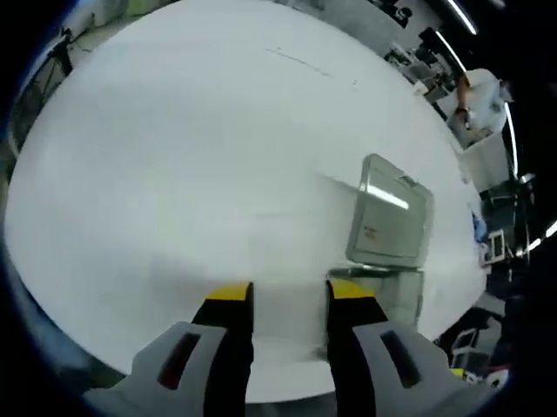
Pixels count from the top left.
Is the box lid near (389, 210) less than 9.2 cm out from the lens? Nope
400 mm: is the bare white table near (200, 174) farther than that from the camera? Nope
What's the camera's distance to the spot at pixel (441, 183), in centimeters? 43.7
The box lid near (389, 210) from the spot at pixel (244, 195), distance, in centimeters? 16.9
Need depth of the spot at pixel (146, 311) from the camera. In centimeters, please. 11.8
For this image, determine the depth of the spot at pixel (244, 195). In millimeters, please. 192
